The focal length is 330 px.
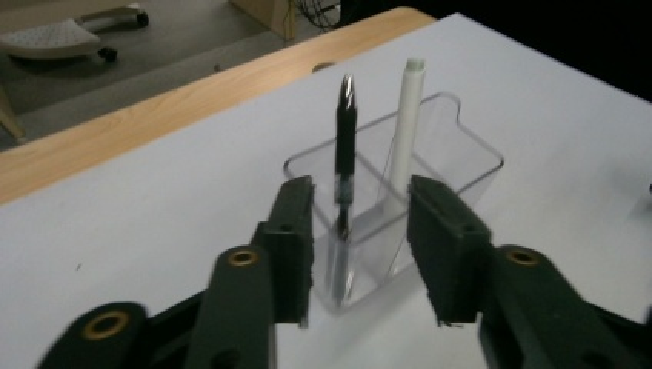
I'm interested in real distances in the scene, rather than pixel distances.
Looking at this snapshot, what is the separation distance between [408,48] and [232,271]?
461 mm

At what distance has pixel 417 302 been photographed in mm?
237

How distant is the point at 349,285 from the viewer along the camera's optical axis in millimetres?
198

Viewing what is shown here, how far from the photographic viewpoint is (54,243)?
251 millimetres

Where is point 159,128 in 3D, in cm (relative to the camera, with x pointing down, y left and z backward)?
(-6.2, 18.3, -36.4)

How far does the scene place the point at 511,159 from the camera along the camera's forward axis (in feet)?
1.099

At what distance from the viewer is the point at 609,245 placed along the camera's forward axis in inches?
10.89

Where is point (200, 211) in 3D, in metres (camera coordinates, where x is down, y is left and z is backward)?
(0.022, 0.104, -0.276)

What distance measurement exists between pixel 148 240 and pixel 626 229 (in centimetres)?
40.0

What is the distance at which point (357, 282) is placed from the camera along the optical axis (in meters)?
0.202

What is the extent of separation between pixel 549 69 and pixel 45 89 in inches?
65.80

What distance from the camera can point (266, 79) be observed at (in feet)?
1.419

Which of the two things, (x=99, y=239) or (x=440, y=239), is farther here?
(x=99, y=239)

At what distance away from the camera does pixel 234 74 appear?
43.3 cm

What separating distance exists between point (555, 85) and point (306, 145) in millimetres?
334

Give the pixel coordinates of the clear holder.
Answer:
(452, 163)

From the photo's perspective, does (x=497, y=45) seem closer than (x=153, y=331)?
No

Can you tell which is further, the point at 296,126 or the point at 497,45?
the point at 497,45
